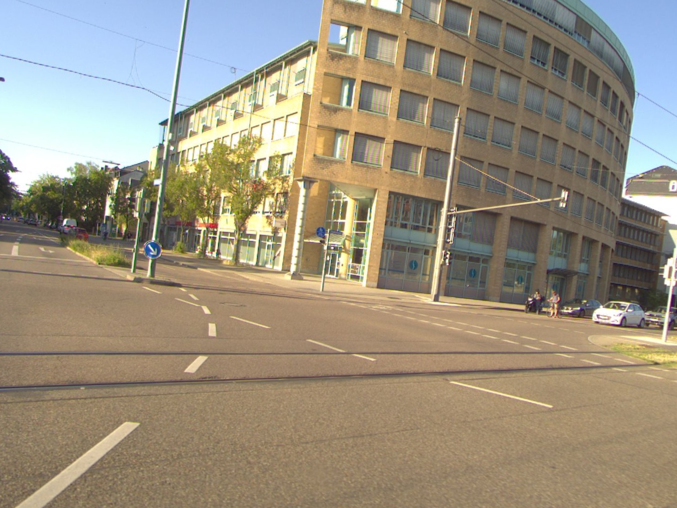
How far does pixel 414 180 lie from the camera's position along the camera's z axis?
3601 cm

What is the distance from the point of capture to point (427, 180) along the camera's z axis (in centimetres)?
3628

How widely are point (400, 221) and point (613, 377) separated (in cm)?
2733

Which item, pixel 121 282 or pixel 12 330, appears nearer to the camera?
pixel 12 330

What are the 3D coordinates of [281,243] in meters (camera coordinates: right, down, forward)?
(-5.72, -1.03, 50.59)

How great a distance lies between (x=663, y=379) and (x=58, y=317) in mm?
12034

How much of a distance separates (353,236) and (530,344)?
29.3 metres

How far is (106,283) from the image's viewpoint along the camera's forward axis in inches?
640

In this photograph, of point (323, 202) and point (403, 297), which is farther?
point (323, 202)

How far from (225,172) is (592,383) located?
38124mm

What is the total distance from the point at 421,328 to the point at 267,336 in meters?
6.33

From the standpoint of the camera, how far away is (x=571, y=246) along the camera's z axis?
45478mm

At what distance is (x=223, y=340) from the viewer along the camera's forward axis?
856cm

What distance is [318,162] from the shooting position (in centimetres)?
3452

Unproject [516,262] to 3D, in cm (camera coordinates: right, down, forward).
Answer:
(1506, 66, 4114)

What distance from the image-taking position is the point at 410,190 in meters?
36.0

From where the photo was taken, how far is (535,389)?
7.60 meters

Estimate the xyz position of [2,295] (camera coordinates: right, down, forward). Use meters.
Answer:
(-7.07, 0.86, 10.73)

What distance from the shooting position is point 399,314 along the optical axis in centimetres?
1876

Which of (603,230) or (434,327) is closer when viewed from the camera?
(434,327)

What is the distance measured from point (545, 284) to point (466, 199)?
12.1 m

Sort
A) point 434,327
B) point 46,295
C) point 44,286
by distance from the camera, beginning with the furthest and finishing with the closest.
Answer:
1. point 434,327
2. point 44,286
3. point 46,295

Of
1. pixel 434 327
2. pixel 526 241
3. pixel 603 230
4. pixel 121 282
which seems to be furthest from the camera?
pixel 603 230
